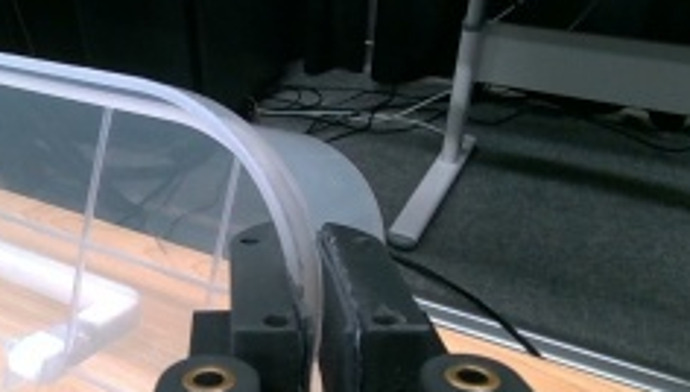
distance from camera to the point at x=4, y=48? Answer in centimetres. 130.2
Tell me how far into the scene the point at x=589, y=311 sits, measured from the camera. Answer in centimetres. 135.2
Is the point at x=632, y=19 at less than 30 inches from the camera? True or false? false
